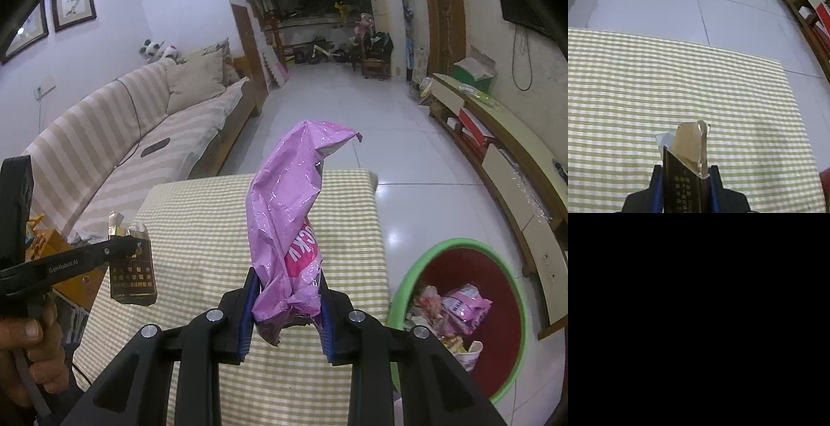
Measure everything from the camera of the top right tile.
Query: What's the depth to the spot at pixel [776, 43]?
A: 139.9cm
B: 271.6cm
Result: A
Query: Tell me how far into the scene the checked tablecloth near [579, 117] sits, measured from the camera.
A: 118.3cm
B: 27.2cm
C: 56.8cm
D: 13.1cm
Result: B
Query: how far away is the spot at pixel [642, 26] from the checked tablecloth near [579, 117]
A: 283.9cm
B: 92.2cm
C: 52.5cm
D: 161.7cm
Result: B
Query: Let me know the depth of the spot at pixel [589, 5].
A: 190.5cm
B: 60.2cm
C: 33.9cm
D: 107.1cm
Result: D
